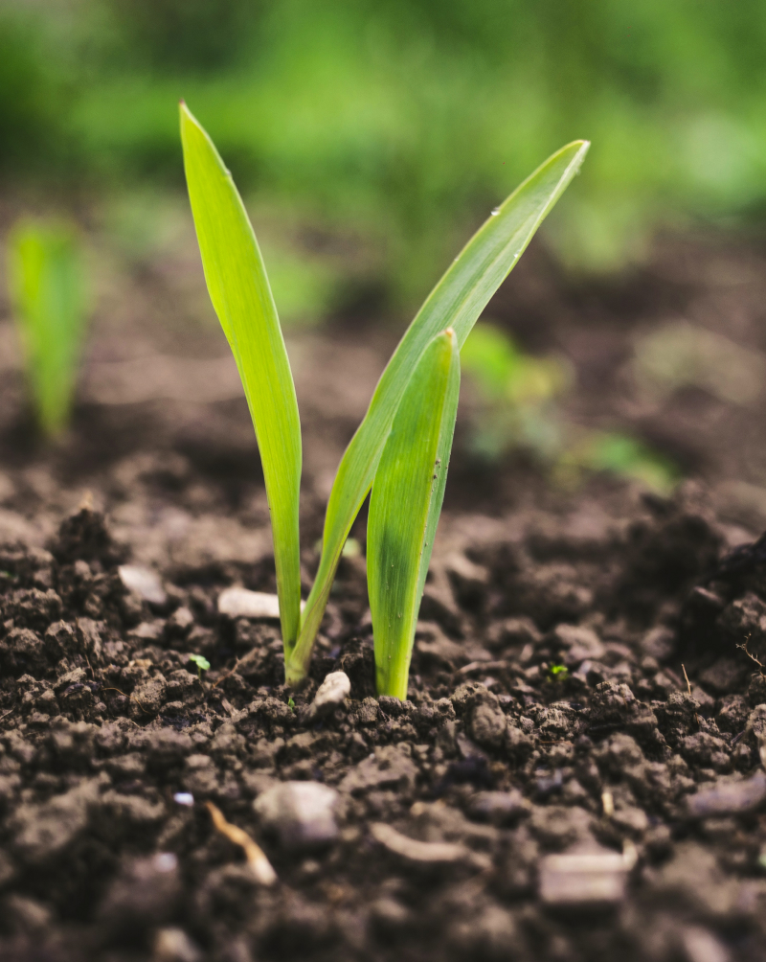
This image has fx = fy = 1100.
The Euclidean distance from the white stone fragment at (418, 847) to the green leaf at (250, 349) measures 8.1cm.
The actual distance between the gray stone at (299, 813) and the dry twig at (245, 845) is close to 0.9cm.
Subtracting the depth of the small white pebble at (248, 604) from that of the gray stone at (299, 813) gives -5.8cm.
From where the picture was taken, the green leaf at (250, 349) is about 17.6cm away.
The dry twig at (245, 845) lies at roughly 16.1cm from the camera.
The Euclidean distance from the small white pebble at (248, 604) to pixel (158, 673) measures 2.8cm.
